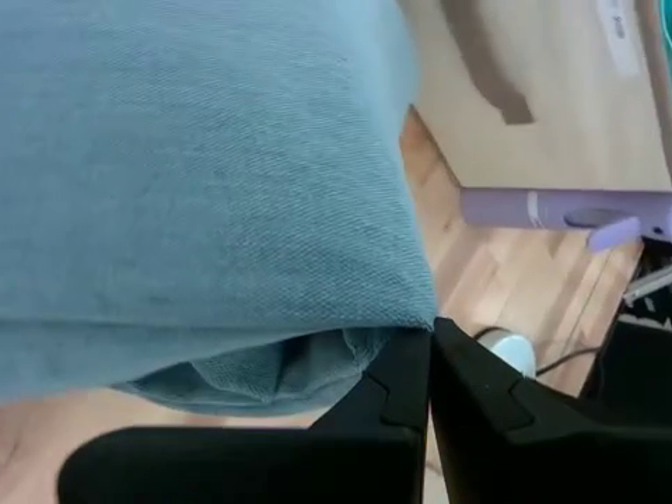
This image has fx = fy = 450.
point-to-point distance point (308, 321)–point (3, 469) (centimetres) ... 26.0
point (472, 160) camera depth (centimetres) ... 38.8
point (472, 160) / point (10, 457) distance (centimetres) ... 37.7
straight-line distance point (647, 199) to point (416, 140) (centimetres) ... 19.3
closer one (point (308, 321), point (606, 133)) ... point (308, 321)
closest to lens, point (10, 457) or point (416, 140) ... point (10, 457)
